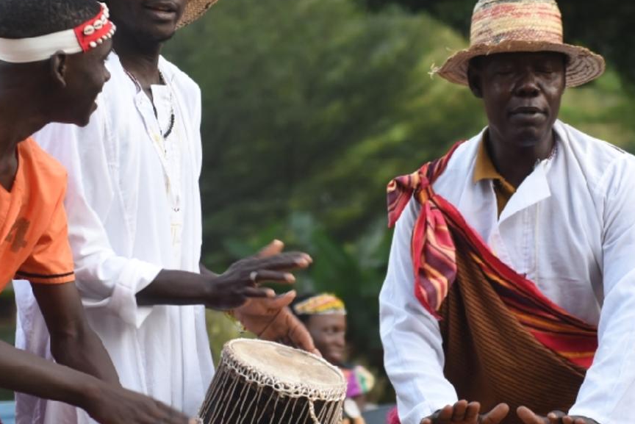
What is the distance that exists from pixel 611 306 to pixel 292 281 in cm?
95

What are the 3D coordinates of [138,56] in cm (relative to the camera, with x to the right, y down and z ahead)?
(-49, -42, 916)

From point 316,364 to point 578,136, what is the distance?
166 centimetres

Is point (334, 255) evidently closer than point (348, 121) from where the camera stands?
Yes

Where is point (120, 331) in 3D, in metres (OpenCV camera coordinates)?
(-0.51, 0.31, 8.81)

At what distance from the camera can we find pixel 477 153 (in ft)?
30.6

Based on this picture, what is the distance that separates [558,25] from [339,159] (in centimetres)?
4601

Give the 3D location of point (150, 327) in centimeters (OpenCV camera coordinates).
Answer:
(-44, 31, 892)

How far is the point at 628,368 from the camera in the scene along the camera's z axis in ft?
28.0

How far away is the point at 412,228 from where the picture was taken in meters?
9.23

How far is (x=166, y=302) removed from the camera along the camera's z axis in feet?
28.2

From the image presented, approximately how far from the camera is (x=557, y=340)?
8.99m

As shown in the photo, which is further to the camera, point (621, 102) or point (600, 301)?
point (621, 102)

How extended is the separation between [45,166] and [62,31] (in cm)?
49

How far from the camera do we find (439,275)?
8.94 m

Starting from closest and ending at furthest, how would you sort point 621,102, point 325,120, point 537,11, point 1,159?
point 1,159, point 537,11, point 621,102, point 325,120

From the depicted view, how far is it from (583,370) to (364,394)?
1507cm

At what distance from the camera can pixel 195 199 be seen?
9301 mm

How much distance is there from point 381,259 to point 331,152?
825 inches

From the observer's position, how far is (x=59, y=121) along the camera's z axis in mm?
7845

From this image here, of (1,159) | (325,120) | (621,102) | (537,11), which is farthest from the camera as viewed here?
(325,120)

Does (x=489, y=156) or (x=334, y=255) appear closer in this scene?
(x=489, y=156)

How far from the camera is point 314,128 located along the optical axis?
55.2 metres
